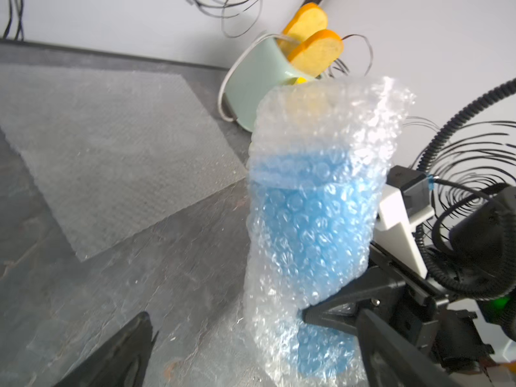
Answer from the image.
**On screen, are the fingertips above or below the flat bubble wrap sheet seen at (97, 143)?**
In the photo, the fingertips are below the flat bubble wrap sheet seen at (97, 143).

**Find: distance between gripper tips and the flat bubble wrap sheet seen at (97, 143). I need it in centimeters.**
Looks like 30.8 cm.

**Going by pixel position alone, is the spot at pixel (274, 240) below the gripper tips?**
No.

